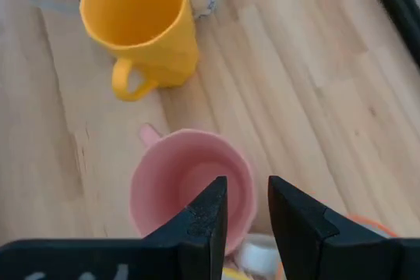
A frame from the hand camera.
Query: Give the lateral move that would center the gripper on the pink mug at <191, 183>.
(A) left by 2.0 in
(B) right by 2.0 in
Result: (A) left by 2.0 in
Query: tcp to the pink mug at <191, 183> along the approach axis, how far
(A) 5.2 in
(B) 2.7 in
(C) 1.4 in
Result: (A) 5.2 in
